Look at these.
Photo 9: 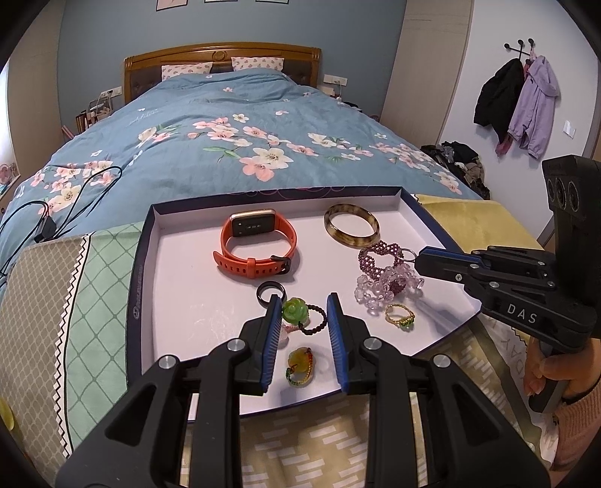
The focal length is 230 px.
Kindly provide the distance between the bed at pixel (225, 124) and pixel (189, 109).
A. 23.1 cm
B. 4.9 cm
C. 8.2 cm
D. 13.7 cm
A
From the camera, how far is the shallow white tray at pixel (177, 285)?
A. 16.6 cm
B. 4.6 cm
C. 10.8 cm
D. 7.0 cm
A
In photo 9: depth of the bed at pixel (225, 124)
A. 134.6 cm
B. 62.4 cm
B
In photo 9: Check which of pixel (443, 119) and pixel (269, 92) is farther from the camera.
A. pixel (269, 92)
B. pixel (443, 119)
B
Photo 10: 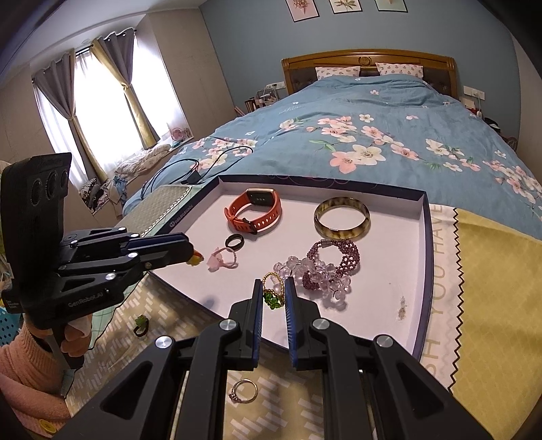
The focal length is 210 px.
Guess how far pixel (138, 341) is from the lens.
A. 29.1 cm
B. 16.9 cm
B
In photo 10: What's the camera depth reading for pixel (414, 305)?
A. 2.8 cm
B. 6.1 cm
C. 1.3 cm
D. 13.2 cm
D
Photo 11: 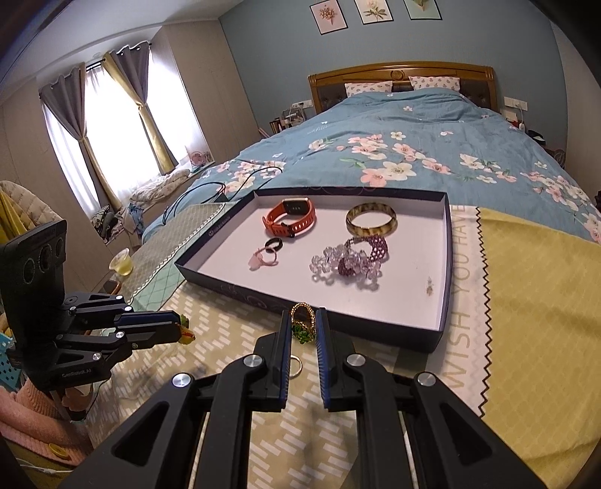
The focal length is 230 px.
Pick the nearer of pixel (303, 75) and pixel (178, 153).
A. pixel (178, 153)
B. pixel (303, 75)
B
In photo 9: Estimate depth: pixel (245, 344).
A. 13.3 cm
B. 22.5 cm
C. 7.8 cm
C
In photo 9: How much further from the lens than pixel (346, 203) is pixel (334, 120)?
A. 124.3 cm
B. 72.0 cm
B
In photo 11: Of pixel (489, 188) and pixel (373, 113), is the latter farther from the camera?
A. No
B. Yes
B
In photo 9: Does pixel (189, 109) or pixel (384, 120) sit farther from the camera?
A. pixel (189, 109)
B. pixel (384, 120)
B
